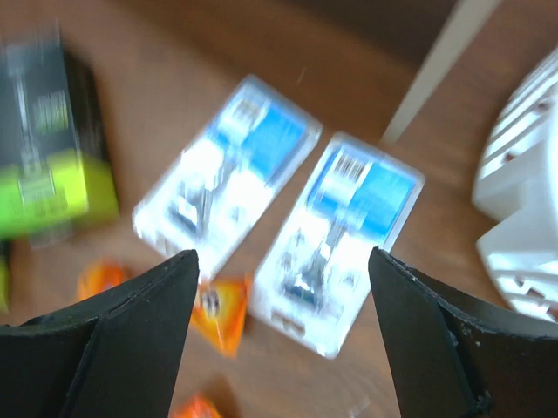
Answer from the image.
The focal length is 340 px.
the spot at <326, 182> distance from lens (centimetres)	32.9
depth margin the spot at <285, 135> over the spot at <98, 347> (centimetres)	27.3
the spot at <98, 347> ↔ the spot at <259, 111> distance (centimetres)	30.8
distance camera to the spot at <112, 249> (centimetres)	35.6
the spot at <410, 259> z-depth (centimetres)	33.4
